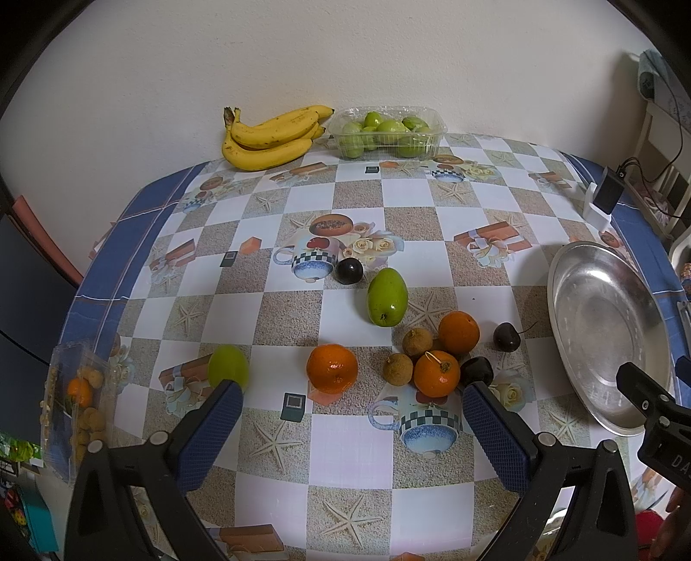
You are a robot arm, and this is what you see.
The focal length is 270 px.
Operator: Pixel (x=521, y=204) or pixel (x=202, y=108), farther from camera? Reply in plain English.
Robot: I think pixel (x=202, y=108).
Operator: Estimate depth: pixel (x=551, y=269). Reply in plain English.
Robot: Depth: 21.7 cm.
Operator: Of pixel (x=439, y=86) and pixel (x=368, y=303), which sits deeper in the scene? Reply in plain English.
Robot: That's pixel (x=439, y=86).
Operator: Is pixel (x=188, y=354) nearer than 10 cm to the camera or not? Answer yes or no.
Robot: no
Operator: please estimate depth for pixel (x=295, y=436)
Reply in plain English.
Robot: 20.1 cm from the camera.
